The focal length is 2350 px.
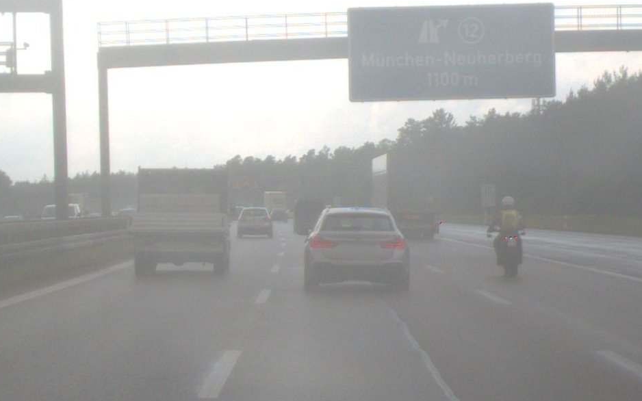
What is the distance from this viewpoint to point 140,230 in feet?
160

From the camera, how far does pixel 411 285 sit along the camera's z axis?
39.1 meters

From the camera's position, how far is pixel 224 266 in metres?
49.0

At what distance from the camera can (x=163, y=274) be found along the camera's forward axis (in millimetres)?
48930
